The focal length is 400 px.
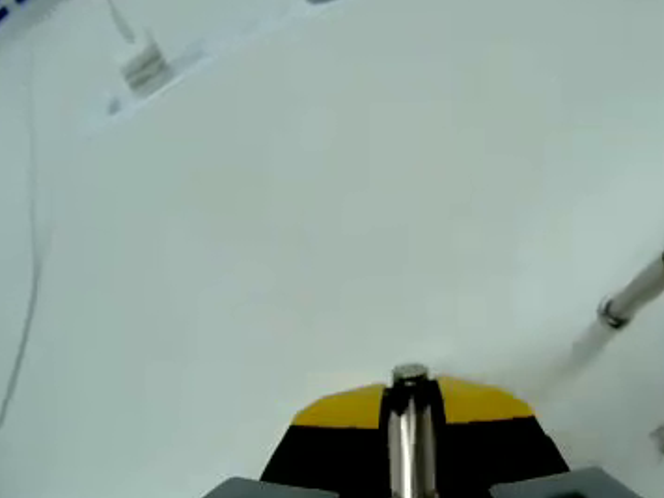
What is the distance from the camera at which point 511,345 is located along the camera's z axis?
14.7 cm

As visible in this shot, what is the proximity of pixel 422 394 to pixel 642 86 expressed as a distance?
0.800ft

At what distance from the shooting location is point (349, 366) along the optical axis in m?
0.16

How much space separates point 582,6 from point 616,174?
0.19m

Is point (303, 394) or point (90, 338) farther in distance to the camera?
point (90, 338)

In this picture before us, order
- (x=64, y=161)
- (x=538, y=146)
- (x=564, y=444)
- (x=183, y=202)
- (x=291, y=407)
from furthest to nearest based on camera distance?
(x=64, y=161) > (x=183, y=202) > (x=538, y=146) > (x=291, y=407) > (x=564, y=444)

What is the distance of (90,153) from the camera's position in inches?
10.51

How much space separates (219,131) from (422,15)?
17.4 centimetres

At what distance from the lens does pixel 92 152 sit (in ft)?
0.88

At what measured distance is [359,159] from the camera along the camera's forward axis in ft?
0.67

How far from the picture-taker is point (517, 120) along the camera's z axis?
19.5cm

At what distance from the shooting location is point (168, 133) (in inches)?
9.92

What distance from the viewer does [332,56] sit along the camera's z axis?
25.2 cm

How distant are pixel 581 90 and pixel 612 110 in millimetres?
25

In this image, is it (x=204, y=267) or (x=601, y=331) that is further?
(x=204, y=267)

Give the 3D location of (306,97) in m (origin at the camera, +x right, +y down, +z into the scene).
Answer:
(-0.018, -0.094, 0.237)

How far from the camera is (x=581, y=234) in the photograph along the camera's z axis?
15.9 cm

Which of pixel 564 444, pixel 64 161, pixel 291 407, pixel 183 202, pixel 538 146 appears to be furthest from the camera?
pixel 64 161

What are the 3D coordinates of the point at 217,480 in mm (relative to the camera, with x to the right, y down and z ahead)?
(-54, 102, 149)

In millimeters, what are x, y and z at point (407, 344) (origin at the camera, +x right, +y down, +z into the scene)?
(30, 40, 158)

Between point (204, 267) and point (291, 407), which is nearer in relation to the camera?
point (291, 407)

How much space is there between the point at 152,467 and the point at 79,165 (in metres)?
0.23

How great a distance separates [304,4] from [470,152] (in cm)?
21.6
